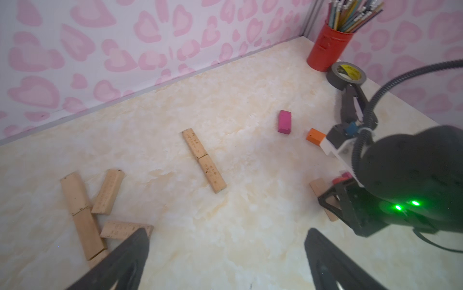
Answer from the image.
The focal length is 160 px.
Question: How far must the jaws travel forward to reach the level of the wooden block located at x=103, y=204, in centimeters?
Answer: 14.4 centimeters.

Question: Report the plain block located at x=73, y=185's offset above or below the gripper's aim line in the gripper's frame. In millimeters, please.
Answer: Down by 108 millimeters.

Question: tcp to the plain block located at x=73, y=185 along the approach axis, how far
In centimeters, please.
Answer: 16.9 centimeters.

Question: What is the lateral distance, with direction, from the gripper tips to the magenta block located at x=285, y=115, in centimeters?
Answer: Right by 15.2 centimeters.

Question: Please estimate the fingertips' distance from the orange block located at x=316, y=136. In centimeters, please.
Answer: 37.1 centimeters.

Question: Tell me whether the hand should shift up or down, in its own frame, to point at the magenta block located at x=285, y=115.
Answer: Down.

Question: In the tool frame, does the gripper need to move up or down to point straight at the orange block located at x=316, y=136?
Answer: Down.

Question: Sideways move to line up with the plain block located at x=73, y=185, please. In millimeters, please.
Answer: Left by 279 millimeters.

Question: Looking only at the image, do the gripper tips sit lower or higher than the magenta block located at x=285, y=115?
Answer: Lower.

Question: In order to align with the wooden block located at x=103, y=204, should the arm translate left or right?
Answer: Left.

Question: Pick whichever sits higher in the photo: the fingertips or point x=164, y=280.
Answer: The fingertips.

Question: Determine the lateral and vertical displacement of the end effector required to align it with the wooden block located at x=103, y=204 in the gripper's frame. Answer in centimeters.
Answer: Left by 21.3 centimeters; down by 12.7 centimeters.

